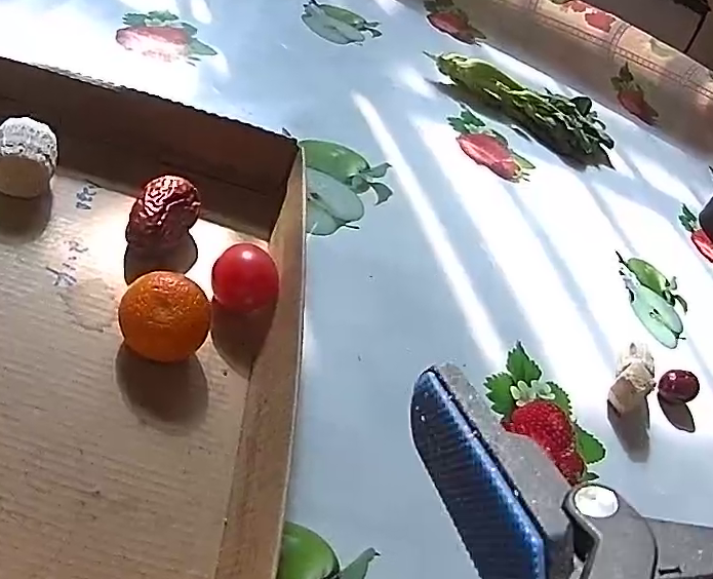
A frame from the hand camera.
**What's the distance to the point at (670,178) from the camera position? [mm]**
629

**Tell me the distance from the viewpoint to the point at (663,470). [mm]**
331

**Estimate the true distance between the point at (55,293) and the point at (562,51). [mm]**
678

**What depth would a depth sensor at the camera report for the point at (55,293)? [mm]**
246

